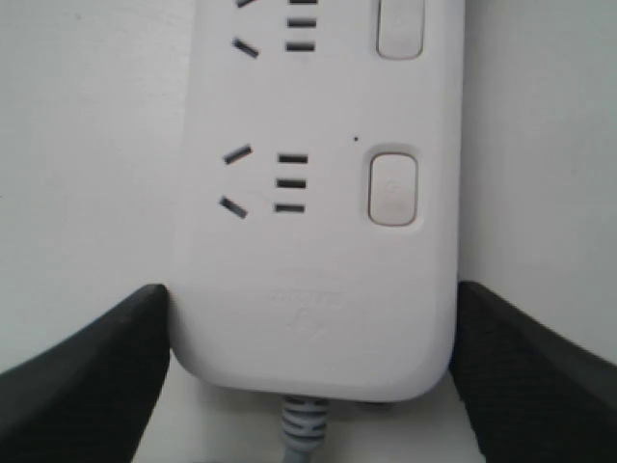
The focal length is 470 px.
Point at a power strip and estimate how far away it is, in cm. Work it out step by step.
Pixel: (313, 280)
Edges: (181, 193), (457, 201)
Apparent size = √((457 - 181)² + (201 - 193)²) = 276 px
Actual size ≈ 6.8 cm
Distance from the camera = focal length · actual size / apparent size = 470 · 6.8 / 276 = 11.6 cm
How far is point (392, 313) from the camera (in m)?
0.11
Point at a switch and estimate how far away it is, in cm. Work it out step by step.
Pixel: (401, 16)
Edges: (379, 28), (423, 30)
Apparent size = √((423 - 379)² + (30 - 28)²) = 44 px
Actual size ≈ 1.1 cm
Distance from the camera = focal length · actual size / apparent size = 470 · 1.1 / 44 = 11.8 cm
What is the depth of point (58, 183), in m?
0.15
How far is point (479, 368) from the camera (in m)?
0.09
